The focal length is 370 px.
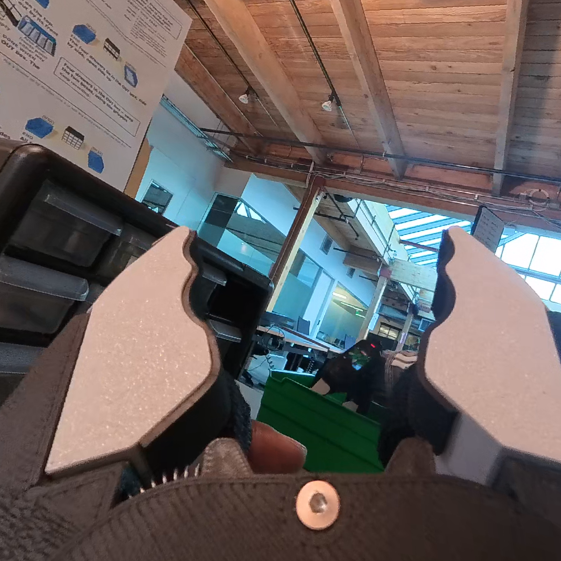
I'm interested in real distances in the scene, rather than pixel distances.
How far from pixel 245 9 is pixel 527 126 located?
116.13 inches

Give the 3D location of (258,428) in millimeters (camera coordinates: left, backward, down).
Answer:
(17, -367, 138)

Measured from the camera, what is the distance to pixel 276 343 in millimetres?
3566

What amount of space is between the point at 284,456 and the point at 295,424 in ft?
0.67

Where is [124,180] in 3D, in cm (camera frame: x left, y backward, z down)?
(22.8, -57.1, -15.4)

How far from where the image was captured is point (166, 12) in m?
0.59

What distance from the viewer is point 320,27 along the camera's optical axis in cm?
323.1

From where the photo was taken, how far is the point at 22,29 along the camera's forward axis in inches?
17.33

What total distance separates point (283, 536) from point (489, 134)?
4433mm

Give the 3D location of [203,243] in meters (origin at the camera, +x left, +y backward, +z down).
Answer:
(0.062, -0.318, -0.033)

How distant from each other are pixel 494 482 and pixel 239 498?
0.04 metres

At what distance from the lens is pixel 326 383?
1.825ft

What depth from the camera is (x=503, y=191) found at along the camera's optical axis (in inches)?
161.26

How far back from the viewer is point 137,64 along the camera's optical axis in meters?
0.57

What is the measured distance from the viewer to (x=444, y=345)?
0.07 meters

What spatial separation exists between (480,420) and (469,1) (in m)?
3.34

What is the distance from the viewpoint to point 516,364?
0.230ft
